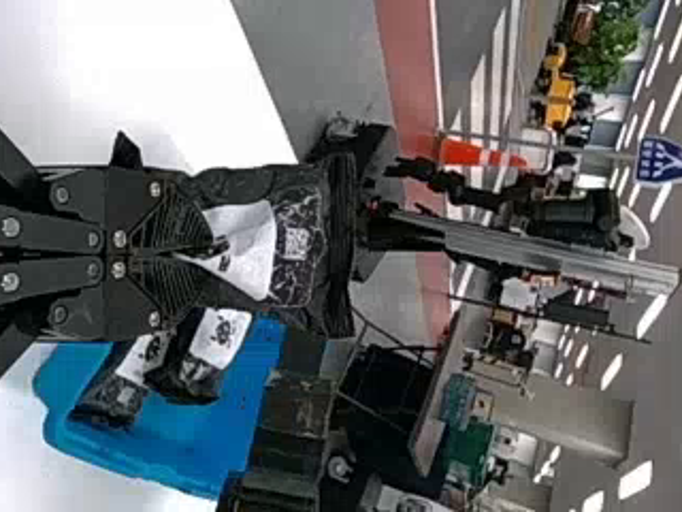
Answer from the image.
- the point at (103,97)/the point at (595,487) closer to camera: point at (103,97)
- depth reading for the point at (173,427) (metres): 0.56
- farther target (the point at (380,402), the point at (595,427)): point at (595,427)
- direct distance the point at (188,150)–the point at (663,291) (metres): 1.80
- depth gap the point at (663,291) vs the point at (188,150) (metres): 1.18
- distance between the point at (380,402) and the point at (595,427) (metres): 4.73
